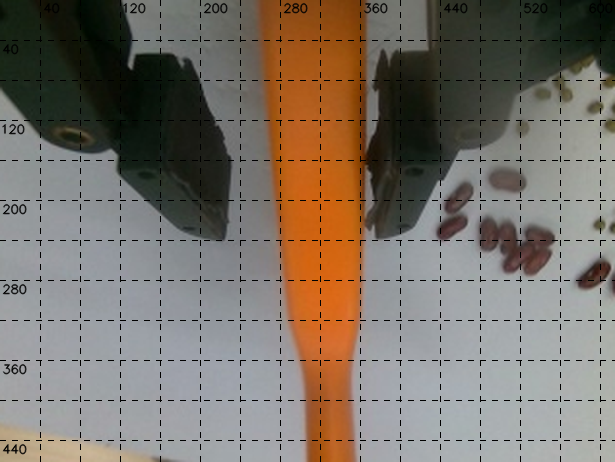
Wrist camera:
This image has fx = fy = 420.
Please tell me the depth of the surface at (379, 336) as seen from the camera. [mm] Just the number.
211

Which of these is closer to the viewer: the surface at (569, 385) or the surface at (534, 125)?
surface at (534, 125)

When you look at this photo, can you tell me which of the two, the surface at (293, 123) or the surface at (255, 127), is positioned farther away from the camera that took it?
surface at (255, 127)

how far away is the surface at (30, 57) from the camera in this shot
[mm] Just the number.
54

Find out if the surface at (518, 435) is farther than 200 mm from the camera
yes

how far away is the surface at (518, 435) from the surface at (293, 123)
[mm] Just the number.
260

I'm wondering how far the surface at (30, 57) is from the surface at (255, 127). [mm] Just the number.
112

